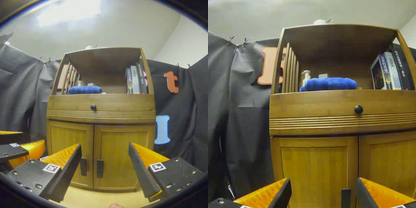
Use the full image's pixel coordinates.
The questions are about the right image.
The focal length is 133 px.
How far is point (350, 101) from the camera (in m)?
0.380
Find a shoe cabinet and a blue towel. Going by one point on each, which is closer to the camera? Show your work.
Shoe cabinet: at (349, 141), depth ~ 37.3 cm
Blue towel: at (329, 84), depth ~ 41.7 cm
Compare the depths: 37.3 < 41.7
Answer: shoe cabinet
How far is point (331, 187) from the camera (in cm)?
36.7
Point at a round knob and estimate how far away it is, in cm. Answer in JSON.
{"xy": [358, 109], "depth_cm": 36.1}
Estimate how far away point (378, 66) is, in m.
0.590
